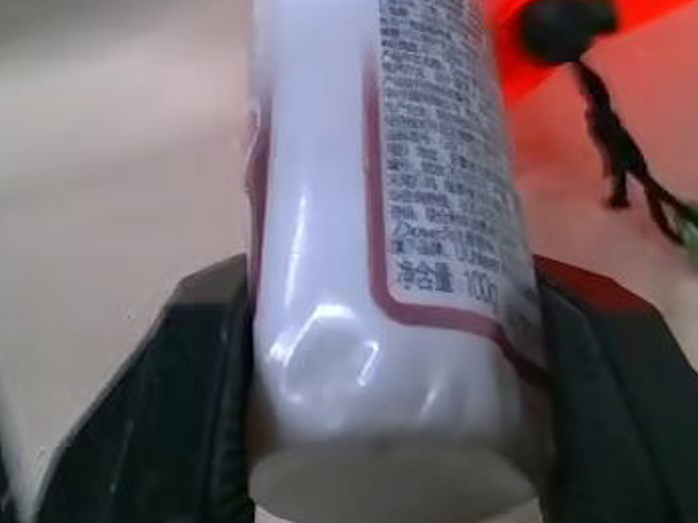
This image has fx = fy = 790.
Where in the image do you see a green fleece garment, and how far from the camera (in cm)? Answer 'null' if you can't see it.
null

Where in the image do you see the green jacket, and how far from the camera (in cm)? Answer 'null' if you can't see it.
null

